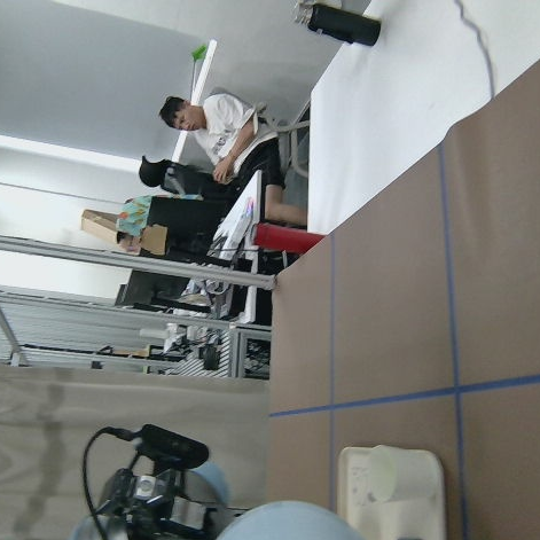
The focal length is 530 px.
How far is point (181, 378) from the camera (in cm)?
203.4
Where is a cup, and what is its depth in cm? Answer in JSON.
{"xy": [405, 475], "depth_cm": 73.5}
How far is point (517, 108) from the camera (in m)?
0.713
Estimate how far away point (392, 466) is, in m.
0.743
